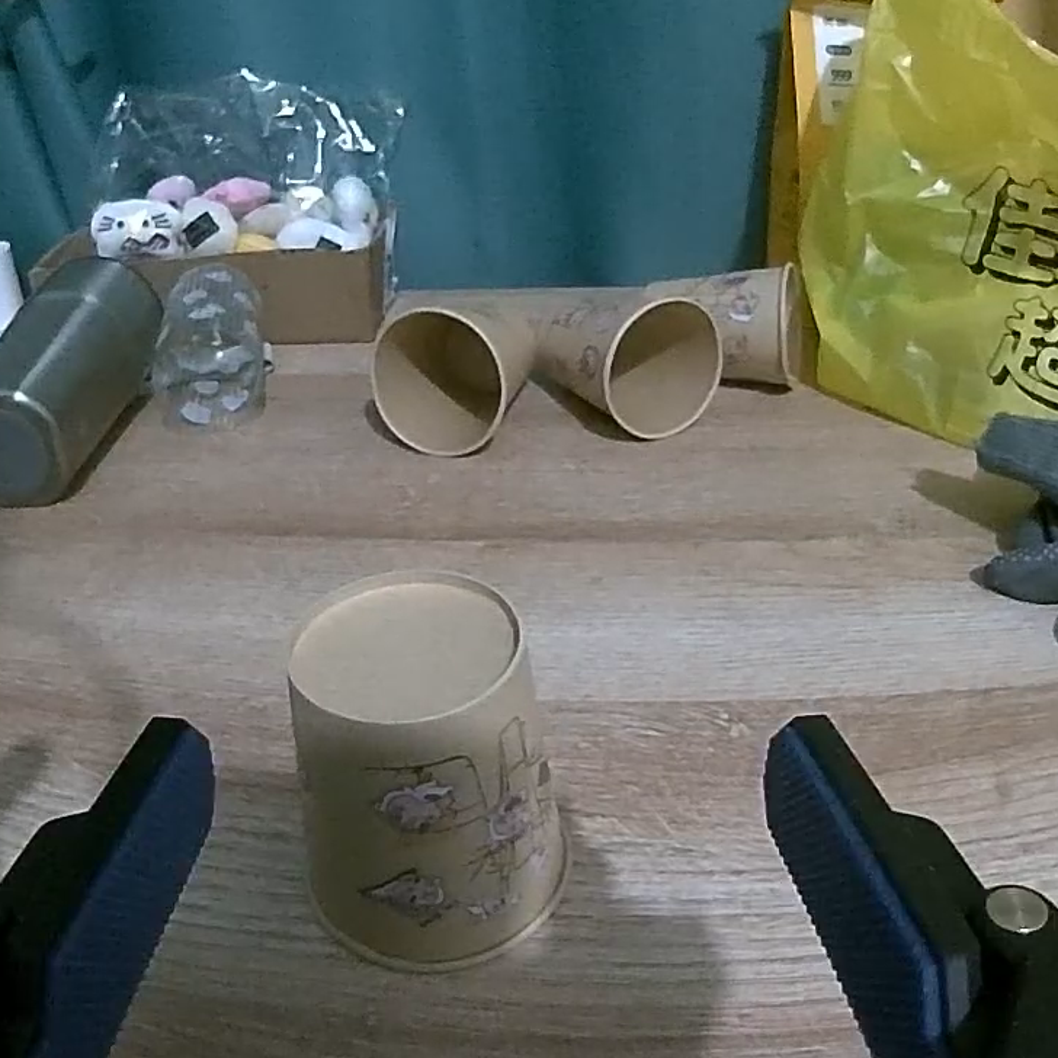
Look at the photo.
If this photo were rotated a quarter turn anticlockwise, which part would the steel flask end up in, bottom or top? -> Bottom.
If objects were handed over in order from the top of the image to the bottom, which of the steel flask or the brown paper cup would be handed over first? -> The steel flask.
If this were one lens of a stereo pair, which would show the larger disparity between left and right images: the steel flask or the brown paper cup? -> The brown paper cup.
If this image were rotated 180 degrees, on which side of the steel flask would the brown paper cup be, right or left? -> Left.
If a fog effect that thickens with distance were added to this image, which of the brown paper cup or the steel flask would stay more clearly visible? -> The brown paper cup.
